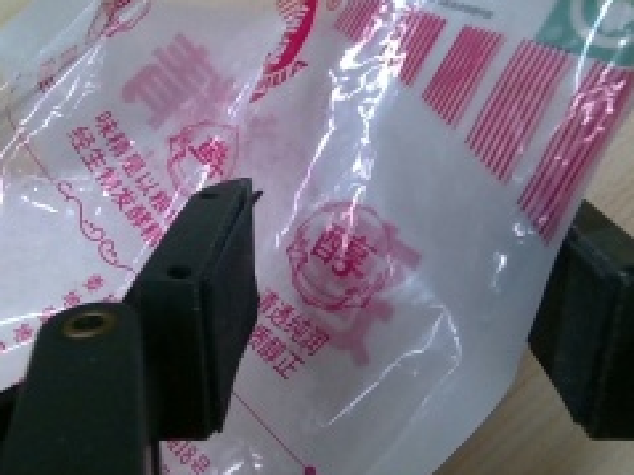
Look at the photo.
Estimate how far from the lens the bag located at [409, 163] is. A rough figure will do.
Answer: 86mm
is the camera less than 210mm away from the spot at pixel [404, 226]
Answer: Yep
What distance is the spot at pixel [62, 407] from the camera at? A rough figure will do.
Answer: 59mm
